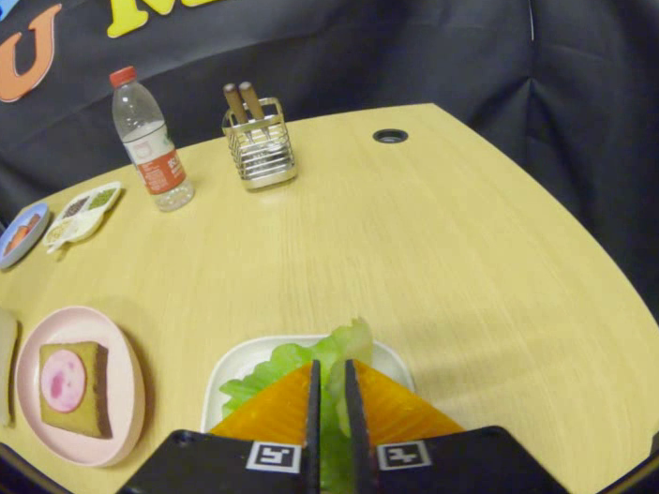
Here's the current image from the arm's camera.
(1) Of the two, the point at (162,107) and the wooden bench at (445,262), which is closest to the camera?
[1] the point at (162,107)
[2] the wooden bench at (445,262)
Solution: 2
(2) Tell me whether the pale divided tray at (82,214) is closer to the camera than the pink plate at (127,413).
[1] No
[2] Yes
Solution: 1
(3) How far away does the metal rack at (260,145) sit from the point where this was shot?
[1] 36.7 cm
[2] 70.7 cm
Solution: 1
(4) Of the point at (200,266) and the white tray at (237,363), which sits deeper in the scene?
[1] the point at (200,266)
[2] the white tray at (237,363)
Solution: 1
